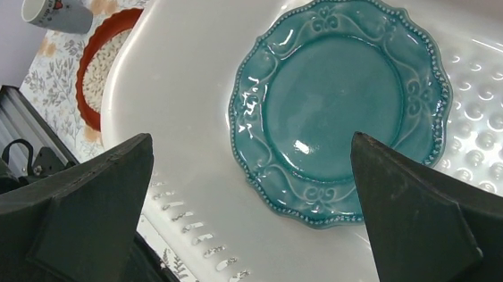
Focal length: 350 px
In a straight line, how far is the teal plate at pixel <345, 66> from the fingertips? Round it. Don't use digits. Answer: nineteen centimetres
